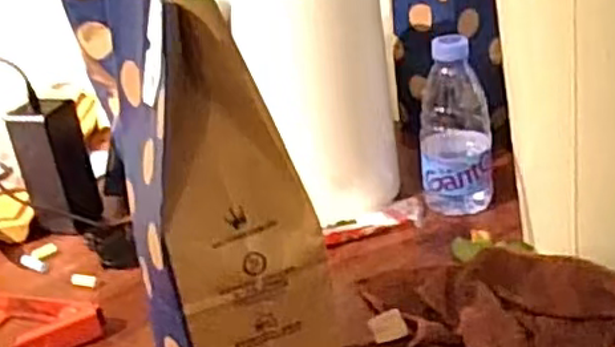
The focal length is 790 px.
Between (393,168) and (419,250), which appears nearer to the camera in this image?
(419,250)

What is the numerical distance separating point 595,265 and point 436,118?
0.204 metres

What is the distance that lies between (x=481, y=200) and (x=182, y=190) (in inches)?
15.22

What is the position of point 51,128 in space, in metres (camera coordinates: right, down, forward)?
(-0.241, -0.042, 0.750)

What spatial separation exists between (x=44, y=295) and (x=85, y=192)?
0.420ft

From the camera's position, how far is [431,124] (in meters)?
0.722

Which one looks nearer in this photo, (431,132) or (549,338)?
(549,338)

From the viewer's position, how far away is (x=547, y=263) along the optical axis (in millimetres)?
593

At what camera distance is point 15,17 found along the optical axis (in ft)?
4.978

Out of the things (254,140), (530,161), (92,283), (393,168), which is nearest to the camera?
(254,140)

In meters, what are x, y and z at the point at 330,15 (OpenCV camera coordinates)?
(0.020, -0.137, 0.694)

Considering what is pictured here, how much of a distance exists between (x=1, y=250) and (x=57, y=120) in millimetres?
136

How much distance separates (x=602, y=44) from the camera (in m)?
0.516

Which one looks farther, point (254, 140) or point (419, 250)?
point (419, 250)

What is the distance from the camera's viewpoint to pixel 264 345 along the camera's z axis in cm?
49.2

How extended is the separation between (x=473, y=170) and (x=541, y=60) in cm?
17.7

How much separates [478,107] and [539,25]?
159 mm

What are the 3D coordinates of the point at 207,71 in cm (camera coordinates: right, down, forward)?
(-5.5, -5.6, 44.2)

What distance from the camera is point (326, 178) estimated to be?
2.424 ft

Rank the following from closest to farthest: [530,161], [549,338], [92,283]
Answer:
[549,338], [530,161], [92,283]

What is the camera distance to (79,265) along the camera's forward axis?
0.722m

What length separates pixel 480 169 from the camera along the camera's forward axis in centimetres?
71.6

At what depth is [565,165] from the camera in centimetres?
57.1
